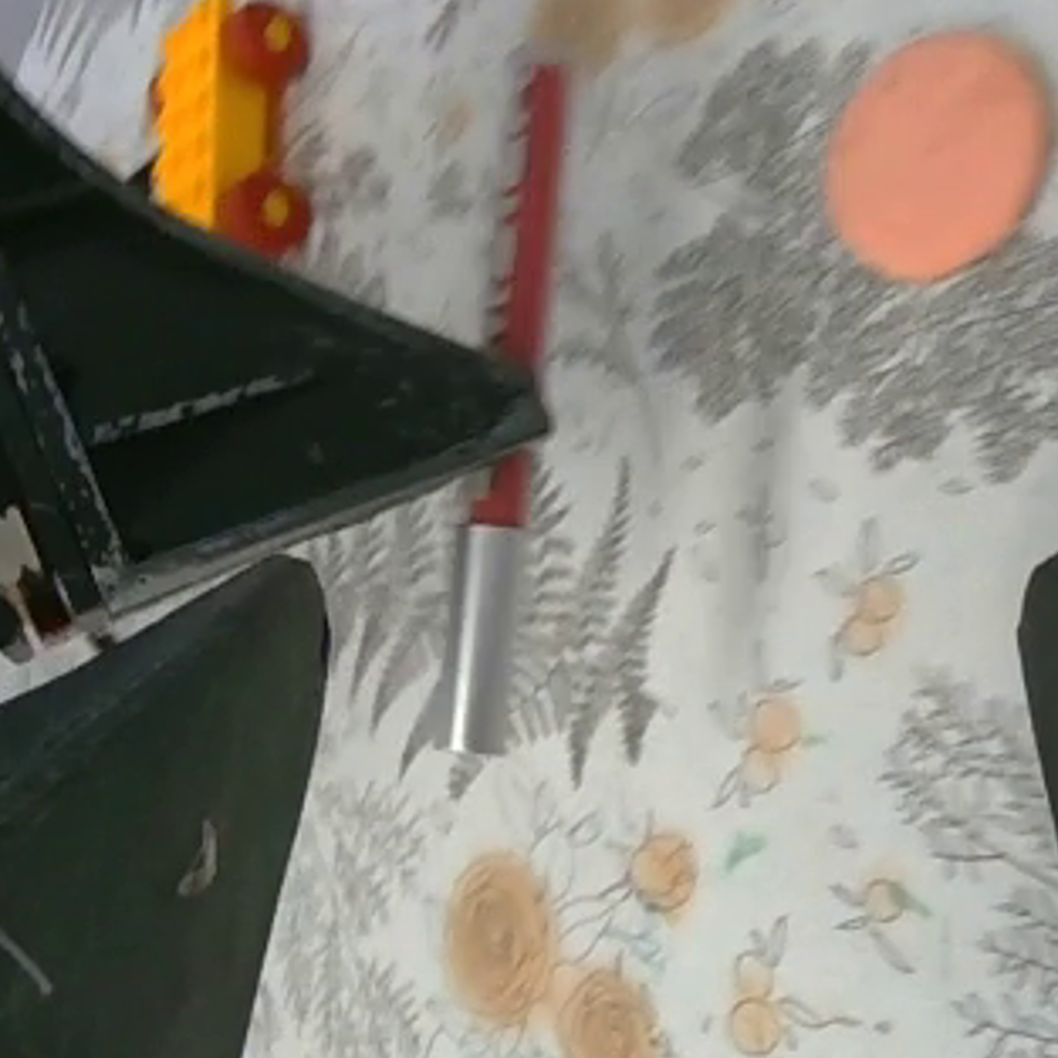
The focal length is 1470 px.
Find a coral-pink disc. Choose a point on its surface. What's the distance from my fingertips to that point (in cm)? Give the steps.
Where the fingertips would meet: pixel (671, 586), depth ≈ 14.9 cm
Coral-pink disc: pixel (938, 143), depth ≈ 29.9 cm
Ahead = object depth - fingertip depth = 29.9 - 14.9 = 15.0 cm
Right of the fingertips ≈ 5.4 cm
Down from the fingertips ≈ -7.2 cm
Total distance = sqrt(ahead^2 + right^2 + down^2) = sqrt(15.0^2 + 5.4^2 + (-7.2)^2) = 17.5 cm
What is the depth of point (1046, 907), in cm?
26.2
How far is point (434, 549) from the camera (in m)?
0.395
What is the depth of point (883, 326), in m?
0.310
